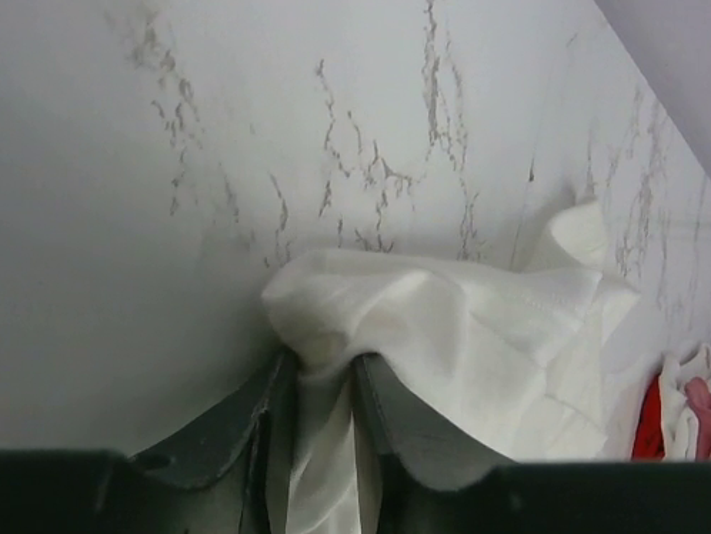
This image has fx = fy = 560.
Could you tell me how far apart the spot at pixel 673,72 and the spot at pixel 367,107 really are, in cm?
26.3
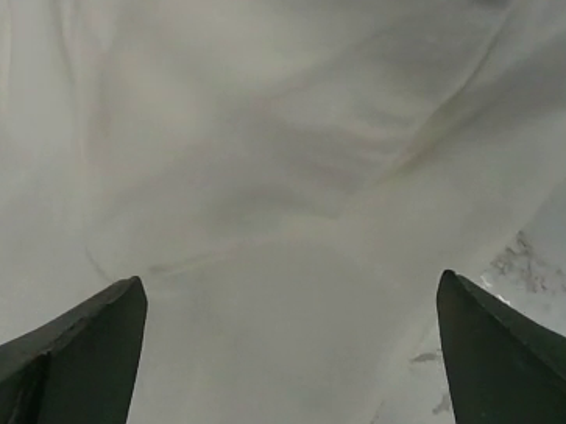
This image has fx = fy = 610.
Could you tell me how far apart the spot at pixel 357,226 and the spot at pixel 337,334 really are, in cm?
4.1
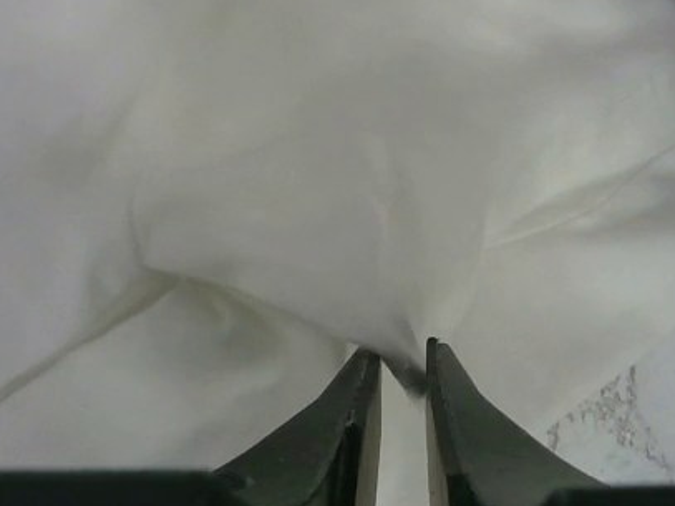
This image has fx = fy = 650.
Could you tell me how far apart the spot at pixel 221,448 and the spot at pixel 534,400 really are, in cm?
8.9
